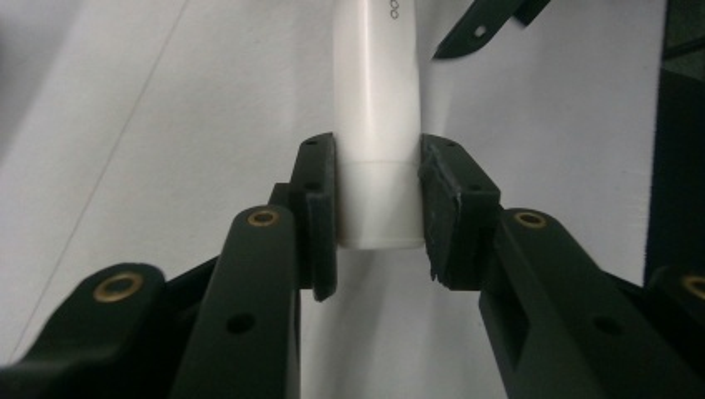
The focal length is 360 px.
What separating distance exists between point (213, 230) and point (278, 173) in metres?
0.031

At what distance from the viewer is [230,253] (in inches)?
2.62

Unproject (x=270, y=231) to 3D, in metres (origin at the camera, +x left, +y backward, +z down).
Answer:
(0.017, -0.073, 0.006)

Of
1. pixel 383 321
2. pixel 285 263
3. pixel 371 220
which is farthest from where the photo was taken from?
pixel 383 321

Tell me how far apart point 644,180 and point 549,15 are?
0.261ft

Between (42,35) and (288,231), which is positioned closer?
(288,231)

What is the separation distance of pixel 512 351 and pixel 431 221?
33mm

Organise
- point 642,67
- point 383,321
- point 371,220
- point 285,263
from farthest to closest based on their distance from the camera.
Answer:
point 642,67 → point 383,321 → point 371,220 → point 285,263

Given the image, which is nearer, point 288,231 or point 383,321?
point 288,231

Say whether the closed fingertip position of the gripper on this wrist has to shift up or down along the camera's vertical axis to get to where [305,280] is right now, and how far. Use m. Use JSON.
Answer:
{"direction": "down", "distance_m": 0.023}

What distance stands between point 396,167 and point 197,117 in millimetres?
94

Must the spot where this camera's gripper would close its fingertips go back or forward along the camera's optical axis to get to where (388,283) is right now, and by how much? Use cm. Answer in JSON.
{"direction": "forward", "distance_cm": 2.0}

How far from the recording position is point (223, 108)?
0.472 ft

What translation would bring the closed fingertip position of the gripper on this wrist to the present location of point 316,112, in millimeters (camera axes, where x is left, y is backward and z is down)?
(19, -36, -30)

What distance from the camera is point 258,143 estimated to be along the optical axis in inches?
5.52

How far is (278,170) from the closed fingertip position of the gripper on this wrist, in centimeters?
4.5

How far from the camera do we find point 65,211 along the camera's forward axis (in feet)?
0.436

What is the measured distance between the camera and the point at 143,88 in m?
0.146

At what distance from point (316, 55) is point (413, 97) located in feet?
0.228

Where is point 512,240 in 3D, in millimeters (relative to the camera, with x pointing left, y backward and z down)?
(-31, -70, 8)

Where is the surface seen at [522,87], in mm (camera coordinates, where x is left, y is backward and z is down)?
(-70, -147, -46)

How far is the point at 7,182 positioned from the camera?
13.6 centimetres

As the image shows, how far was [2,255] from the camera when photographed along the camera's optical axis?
0.129 meters

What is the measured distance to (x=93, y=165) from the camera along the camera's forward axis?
138mm

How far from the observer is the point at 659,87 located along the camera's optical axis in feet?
0.526

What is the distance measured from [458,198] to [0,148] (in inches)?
6.75
